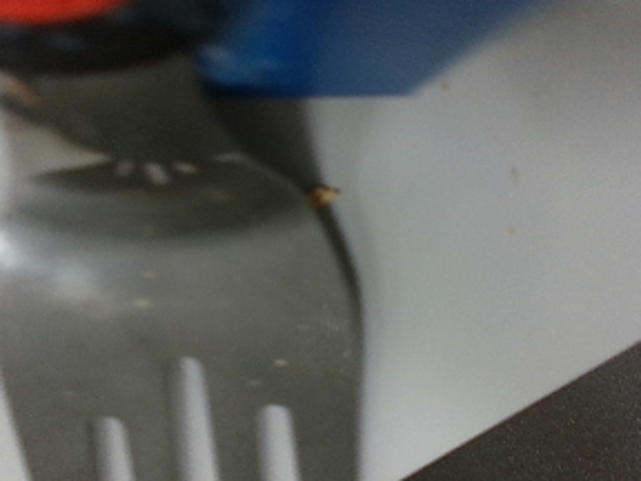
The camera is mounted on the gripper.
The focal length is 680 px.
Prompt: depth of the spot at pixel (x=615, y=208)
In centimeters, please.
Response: 8.0

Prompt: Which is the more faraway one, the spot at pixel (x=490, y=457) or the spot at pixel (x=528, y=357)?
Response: spot at pixel (x=490, y=457)

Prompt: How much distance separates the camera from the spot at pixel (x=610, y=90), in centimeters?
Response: 7.5

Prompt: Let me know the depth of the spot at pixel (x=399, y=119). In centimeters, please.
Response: 7.5

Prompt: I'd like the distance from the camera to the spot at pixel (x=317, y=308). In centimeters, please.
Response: 8.0

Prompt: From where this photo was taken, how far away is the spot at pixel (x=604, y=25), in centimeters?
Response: 7.2

